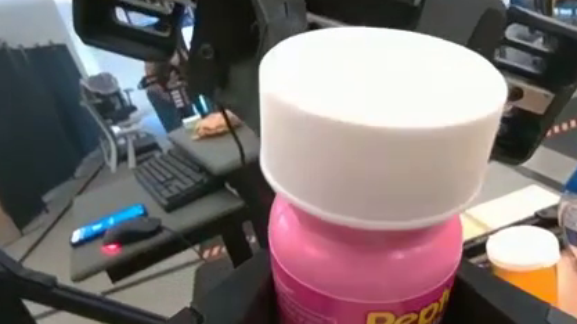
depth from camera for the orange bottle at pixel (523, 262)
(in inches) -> About 11.2 inches.
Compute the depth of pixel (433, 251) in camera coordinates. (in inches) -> About 2.9 inches.
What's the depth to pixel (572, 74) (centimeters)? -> About 17.6 centimeters.
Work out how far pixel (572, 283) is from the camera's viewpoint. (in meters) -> About 0.307 meters.
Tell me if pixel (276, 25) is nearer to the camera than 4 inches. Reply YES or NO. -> NO.
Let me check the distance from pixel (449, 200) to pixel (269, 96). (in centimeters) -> About 3.1 centimeters.
